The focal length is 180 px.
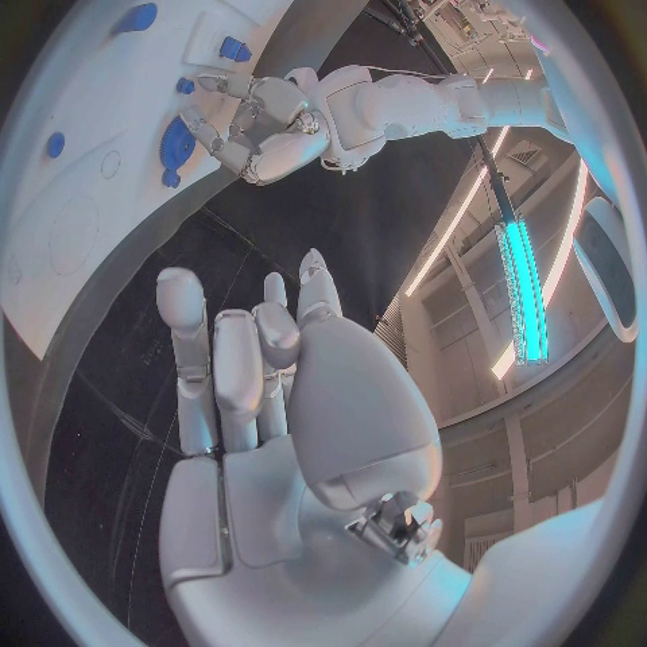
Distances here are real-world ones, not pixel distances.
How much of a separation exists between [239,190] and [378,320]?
106.6 cm

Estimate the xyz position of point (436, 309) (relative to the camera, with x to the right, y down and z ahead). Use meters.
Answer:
(2.009, -0.173, 2.706)

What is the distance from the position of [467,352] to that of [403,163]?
2304 mm

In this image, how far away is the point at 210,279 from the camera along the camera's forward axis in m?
0.75

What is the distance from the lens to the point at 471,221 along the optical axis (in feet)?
8.93

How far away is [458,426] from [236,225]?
7.765 feet

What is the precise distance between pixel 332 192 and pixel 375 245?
364mm

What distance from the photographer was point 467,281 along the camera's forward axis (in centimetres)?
218.2

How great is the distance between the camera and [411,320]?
211.6cm

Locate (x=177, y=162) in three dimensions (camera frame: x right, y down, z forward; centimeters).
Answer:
(-17.6, -16.1, 15.4)

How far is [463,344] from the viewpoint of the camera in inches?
84.39

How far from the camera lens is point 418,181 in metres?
0.87

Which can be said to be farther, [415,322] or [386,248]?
[415,322]

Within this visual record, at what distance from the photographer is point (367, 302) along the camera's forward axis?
118.9 centimetres

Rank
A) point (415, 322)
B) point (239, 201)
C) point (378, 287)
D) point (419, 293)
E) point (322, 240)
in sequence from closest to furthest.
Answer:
point (239, 201) → point (322, 240) → point (378, 287) → point (415, 322) → point (419, 293)

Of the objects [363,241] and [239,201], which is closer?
[239,201]

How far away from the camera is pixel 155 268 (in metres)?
0.58

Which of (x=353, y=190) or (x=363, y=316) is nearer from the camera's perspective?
(x=353, y=190)

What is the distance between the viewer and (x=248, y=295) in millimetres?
879

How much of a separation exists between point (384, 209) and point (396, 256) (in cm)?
26.7

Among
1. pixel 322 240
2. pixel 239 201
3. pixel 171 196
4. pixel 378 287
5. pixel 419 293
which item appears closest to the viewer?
pixel 171 196

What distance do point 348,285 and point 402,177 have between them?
2.013 ft

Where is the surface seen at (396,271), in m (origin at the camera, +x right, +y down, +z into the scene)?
(0.528, -0.269, 1.126)
